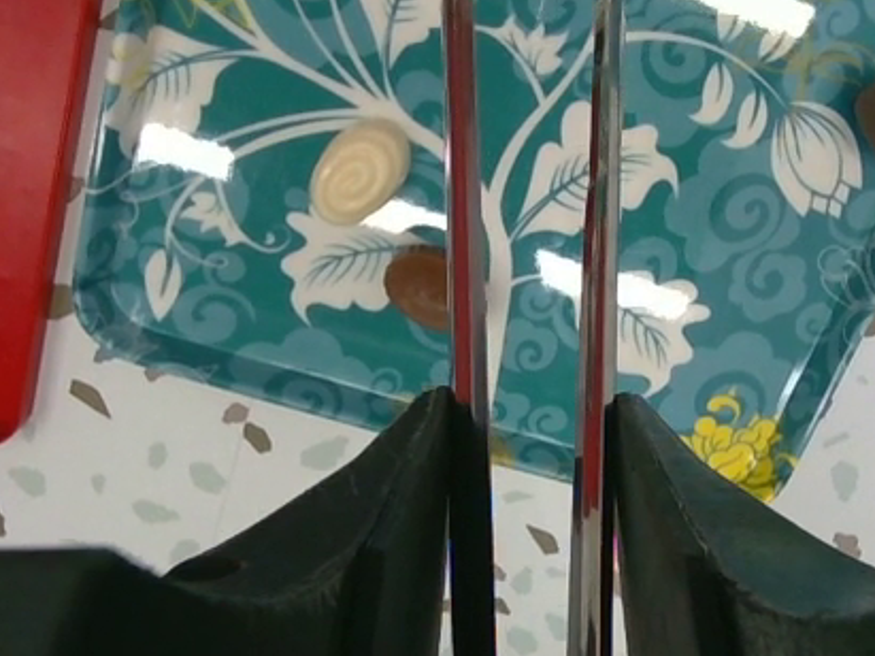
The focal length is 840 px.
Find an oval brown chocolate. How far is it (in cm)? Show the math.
Pixel: (418, 273)
Opposite edges: (416, 248), (416, 322)
Size in pixels = 322 − 248 = 74 px
Physical size ≈ 2.5 cm
Depth = focal length × physical size / size in pixels = 840 × 2.5 / 74 = 28.4 cm
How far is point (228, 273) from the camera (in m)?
0.29
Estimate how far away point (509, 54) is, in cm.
27.1
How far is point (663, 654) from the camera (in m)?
0.08
